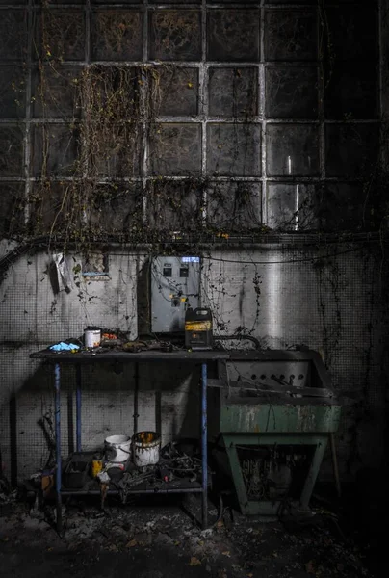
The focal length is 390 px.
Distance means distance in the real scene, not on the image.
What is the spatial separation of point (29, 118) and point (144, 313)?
6.81 ft

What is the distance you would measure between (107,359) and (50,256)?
1264 millimetres

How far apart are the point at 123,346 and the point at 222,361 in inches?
31.7

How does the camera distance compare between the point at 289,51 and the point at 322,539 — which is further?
the point at 289,51

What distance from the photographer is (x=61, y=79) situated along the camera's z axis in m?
3.56

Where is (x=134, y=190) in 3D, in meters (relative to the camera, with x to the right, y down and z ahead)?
(-0.54, -0.89, 3.54)

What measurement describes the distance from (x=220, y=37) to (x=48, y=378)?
3.46 meters

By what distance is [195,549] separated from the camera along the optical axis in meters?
2.67

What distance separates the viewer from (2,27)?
3.57 m

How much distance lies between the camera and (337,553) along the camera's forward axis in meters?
2.61

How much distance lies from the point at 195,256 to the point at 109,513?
2119mm

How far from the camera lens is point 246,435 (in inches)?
107

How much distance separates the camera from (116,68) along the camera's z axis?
11.6ft

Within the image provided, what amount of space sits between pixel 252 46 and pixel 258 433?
10.9ft

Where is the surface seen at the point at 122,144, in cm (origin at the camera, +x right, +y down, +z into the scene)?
(-65, -130, 354)

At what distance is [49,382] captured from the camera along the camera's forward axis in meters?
3.53

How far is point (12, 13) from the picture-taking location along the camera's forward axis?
356cm

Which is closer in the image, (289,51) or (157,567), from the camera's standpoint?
(157,567)

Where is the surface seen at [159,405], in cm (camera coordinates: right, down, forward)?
(-31, 104, 351)

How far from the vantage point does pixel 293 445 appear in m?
2.83
